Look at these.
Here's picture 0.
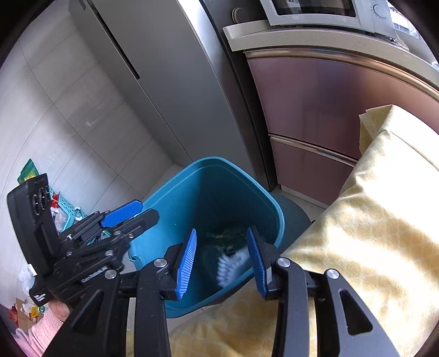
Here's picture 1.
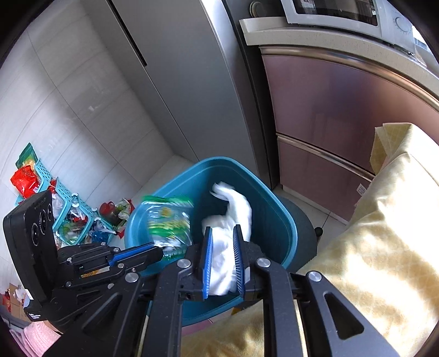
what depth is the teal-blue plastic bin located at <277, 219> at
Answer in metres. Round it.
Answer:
about 0.17m
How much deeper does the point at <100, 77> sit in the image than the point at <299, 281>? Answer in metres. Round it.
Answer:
about 0.64m
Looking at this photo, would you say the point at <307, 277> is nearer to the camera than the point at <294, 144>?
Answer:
yes
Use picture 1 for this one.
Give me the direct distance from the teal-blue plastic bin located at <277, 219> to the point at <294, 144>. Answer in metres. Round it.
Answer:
about 0.47m
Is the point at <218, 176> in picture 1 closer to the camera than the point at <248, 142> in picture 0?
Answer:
yes
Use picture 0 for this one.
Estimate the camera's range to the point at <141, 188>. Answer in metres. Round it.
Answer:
about 1.34m
